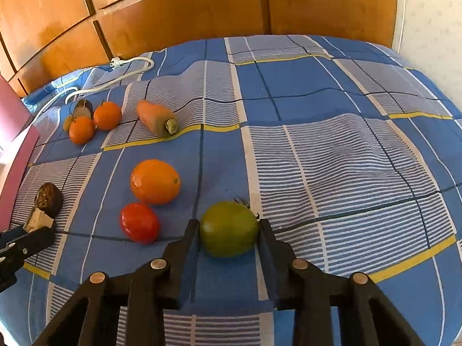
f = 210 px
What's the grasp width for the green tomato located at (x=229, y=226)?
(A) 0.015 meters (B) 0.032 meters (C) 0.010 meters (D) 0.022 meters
(B)
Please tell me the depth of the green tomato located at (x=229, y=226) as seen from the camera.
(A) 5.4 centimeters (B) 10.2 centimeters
(B)
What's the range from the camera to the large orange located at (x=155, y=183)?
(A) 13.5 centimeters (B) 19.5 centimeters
(A)
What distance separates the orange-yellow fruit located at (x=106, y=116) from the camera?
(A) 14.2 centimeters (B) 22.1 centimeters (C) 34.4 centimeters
(B)
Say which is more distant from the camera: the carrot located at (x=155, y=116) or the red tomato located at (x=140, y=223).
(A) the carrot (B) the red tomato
(A)
